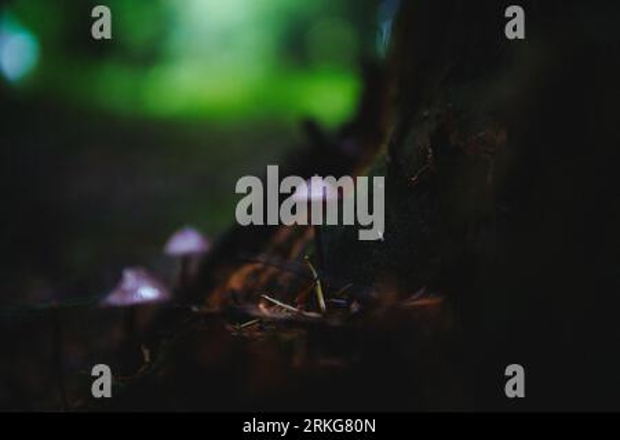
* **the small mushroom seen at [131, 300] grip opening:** 2.4cm
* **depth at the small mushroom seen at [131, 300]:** 27.3cm
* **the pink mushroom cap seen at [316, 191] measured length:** 1.6cm
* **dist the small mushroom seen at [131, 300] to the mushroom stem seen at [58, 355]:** 3.6cm
